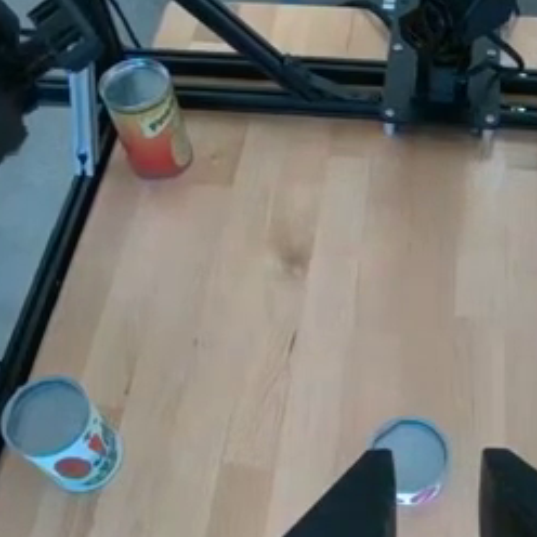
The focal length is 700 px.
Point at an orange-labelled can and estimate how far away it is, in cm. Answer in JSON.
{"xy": [143, 115], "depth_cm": 66.9}
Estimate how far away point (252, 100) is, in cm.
78.4
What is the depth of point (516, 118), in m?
0.76
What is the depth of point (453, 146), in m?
0.76
